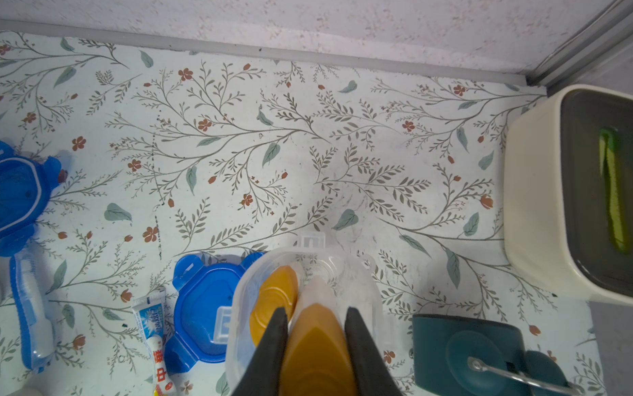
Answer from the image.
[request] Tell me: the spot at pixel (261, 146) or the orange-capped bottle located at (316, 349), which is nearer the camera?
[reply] The orange-capped bottle located at (316, 349)
